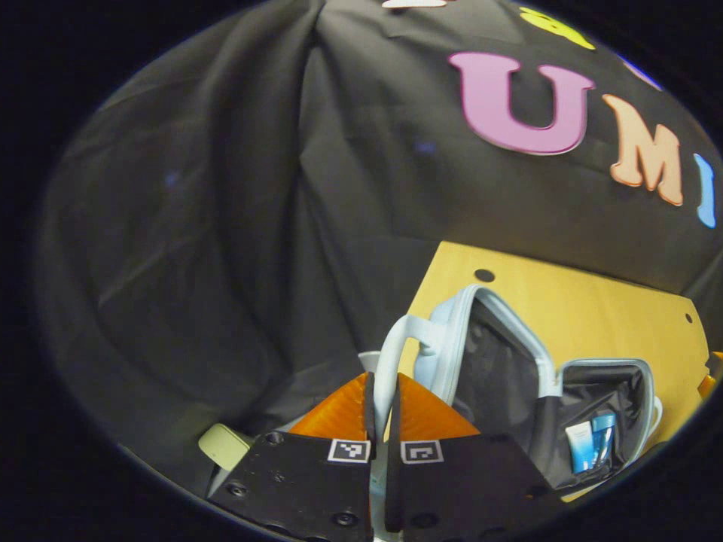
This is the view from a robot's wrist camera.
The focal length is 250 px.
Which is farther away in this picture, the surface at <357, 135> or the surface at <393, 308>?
The surface at <393, 308>.
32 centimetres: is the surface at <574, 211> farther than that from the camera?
Yes.
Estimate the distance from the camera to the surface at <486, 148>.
42.7 centimetres.
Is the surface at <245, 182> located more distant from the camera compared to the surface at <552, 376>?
Yes.
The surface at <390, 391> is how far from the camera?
11.2 centimetres.
